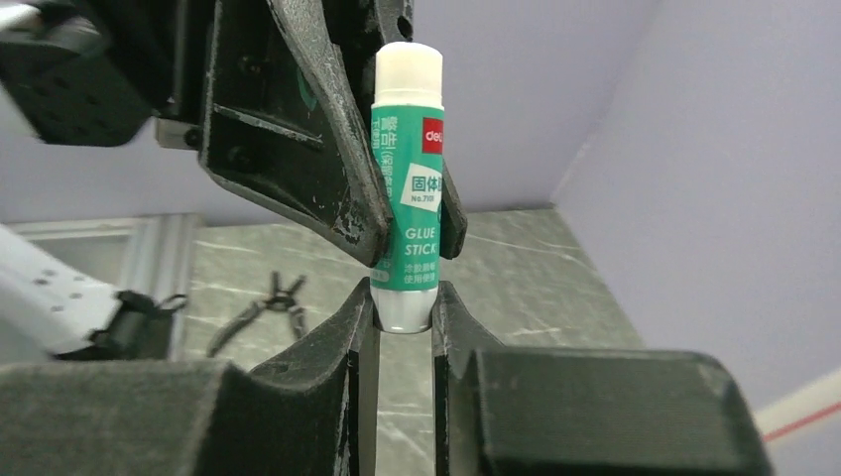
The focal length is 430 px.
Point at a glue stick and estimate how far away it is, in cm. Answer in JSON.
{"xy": [407, 109], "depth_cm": 11.0}
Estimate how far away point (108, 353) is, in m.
0.41
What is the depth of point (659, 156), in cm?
69.0
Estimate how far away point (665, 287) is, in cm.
69.0
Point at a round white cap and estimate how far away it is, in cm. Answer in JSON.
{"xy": [410, 61], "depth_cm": 11.0}
